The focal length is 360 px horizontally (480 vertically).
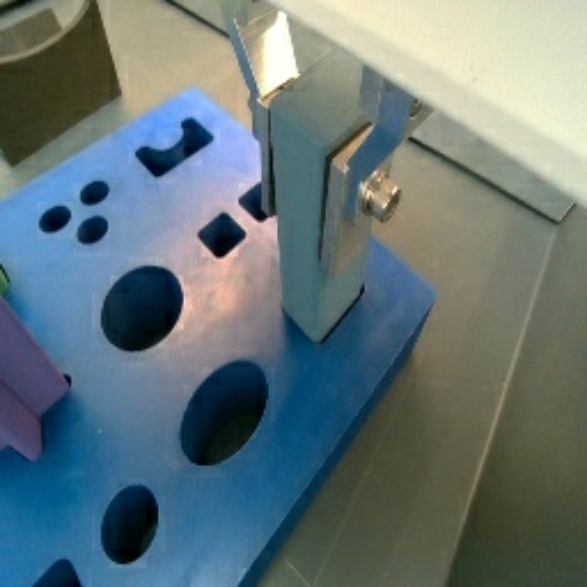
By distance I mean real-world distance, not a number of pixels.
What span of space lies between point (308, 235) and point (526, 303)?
210mm

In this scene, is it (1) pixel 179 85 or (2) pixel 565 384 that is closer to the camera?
(2) pixel 565 384

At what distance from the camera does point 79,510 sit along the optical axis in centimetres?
14.8

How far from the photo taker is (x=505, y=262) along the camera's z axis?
0.283 metres

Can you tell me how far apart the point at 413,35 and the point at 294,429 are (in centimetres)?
13.0

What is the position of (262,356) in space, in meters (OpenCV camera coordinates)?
(-0.012, 0.023, 0.183)

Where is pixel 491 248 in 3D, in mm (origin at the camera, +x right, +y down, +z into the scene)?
(167, -29, 290)

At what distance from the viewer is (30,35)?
373 mm

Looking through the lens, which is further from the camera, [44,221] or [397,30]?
[44,221]

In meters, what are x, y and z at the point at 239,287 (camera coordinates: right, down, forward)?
(-0.026, -0.003, 0.203)

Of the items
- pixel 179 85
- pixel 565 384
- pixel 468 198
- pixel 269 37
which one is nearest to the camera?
pixel 269 37

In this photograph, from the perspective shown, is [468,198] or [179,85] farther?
[179,85]

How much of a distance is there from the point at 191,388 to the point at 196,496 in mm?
39

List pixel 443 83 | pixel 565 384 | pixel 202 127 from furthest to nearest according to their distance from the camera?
pixel 202 127, pixel 565 384, pixel 443 83

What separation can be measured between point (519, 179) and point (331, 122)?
276 mm

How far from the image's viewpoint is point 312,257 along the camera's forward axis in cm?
15.0

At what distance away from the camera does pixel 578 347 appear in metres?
0.196

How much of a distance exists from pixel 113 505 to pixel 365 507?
0.419ft

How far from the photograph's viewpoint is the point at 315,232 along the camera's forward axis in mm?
140

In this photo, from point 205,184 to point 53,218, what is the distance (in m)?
0.098

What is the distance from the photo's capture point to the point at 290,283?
17.6 centimetres

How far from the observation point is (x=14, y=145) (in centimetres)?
31.5

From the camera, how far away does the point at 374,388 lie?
0.582 feet
